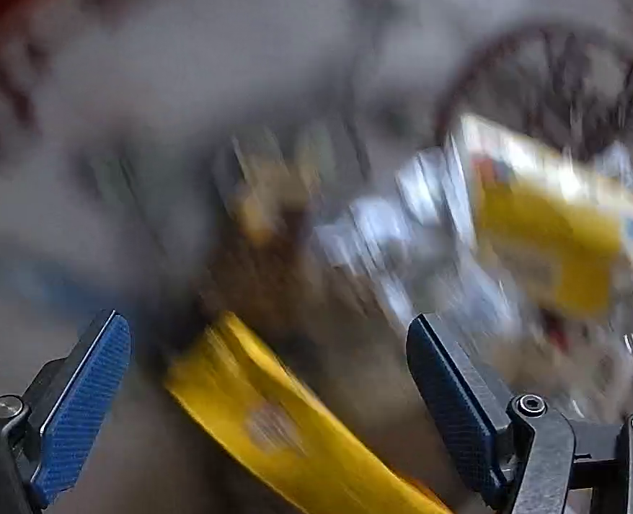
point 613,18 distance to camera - 13 in
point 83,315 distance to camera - 8 in
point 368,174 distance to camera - 10 in
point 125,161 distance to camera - 9 in
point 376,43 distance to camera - 10 in
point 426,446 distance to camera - 9 in
